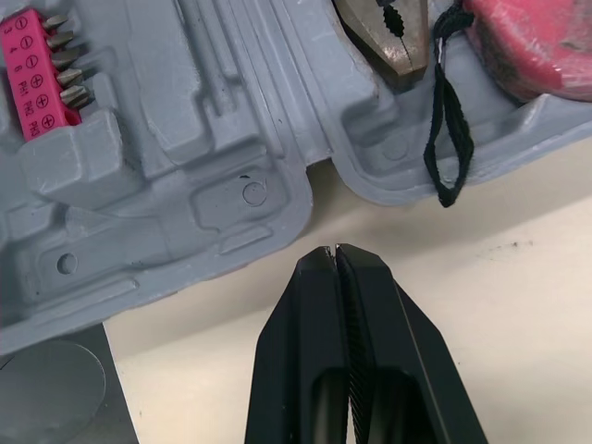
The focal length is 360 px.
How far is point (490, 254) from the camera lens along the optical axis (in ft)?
0.377

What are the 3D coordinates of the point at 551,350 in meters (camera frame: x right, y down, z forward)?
(0.076, 0.038, 0.109)

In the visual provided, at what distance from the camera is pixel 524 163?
0.093 m

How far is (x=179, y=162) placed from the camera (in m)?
0.116

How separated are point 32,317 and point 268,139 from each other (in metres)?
0.091

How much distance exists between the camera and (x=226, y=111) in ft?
0.384

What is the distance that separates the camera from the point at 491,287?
114 millimetres

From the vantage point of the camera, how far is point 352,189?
99 millimetres

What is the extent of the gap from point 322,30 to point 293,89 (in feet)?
0.068

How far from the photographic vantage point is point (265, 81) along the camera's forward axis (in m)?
0.109

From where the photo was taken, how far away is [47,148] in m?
0.117

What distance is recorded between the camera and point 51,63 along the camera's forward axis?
0.122 meters

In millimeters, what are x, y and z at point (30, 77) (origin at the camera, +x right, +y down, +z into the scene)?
(-90, -49, 120)

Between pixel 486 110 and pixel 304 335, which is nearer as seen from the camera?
pixel 304 335

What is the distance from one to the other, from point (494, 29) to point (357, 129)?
46 millimetres

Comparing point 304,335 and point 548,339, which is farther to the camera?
point 548,339

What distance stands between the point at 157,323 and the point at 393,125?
103mm

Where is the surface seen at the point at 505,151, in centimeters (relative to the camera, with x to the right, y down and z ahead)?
(5.4, -1.9, 9.5)

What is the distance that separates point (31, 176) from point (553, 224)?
165mm

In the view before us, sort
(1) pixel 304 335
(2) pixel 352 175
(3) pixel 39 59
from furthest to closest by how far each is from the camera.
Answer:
1. (3) pixel 39 59
2. (2) pixel 352 175
3. (1) pixel 304 335

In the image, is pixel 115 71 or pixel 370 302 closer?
pixel 370 302

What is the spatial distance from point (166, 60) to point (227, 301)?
81 mm

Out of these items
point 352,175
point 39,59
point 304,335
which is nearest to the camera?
point 304,335
